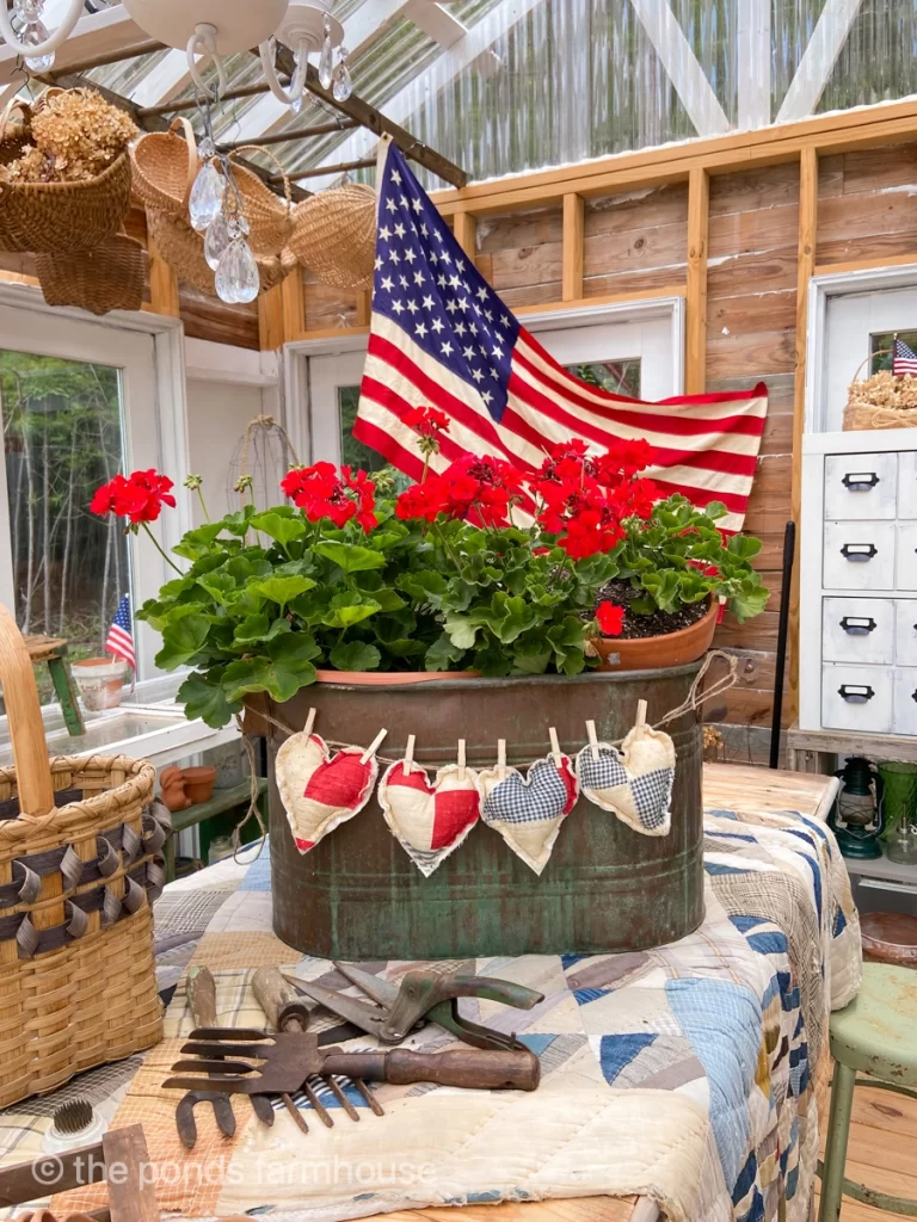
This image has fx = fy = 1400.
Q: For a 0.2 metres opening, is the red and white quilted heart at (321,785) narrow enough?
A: yes
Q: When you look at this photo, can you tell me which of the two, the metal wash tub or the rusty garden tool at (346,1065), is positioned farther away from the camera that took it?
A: the metal wash tub
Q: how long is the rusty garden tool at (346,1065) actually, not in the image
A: 0.36 metres
